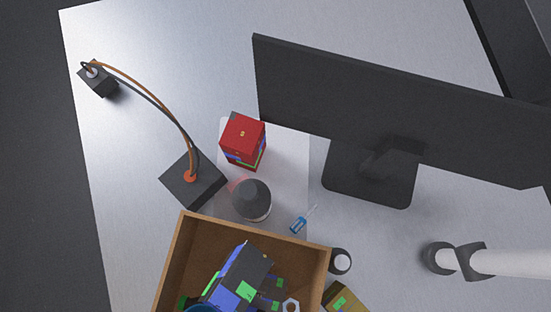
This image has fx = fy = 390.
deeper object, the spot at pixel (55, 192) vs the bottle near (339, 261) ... spot at pixel (55, 192)
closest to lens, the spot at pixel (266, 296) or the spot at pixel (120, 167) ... spot at pixel (266, 296)
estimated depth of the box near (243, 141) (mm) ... 761
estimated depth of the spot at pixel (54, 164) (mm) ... 1768
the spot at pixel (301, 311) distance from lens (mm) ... 872
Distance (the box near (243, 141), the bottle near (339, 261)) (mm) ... 298
